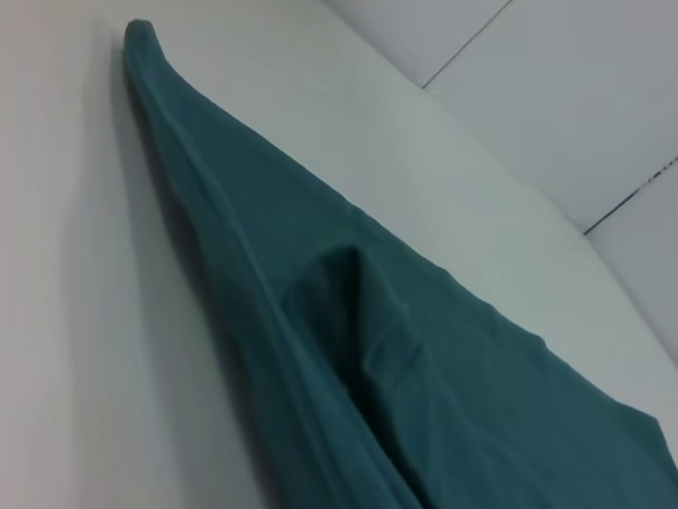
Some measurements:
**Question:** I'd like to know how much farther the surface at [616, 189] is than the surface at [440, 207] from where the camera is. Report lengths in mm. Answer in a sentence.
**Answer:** The surface at [616, 189] is 543 mm farther back.

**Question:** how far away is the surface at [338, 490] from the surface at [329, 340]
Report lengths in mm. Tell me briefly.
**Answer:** About 105 mm apart.

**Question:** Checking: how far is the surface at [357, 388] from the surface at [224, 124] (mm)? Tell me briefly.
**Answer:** Roughly 180 mm.

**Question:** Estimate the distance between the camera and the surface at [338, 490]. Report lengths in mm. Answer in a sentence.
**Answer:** The depth is 293 mm.

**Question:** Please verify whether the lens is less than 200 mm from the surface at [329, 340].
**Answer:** Nope.

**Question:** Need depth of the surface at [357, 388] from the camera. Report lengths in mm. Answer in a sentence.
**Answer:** I'd estimate 380 mm.

